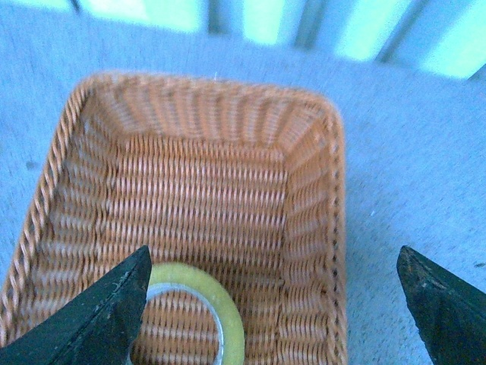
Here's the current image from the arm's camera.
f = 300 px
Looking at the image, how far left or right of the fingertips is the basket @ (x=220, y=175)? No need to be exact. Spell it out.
Left: three centimetres.

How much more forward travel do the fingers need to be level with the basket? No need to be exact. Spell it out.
Nineteen centimetres.

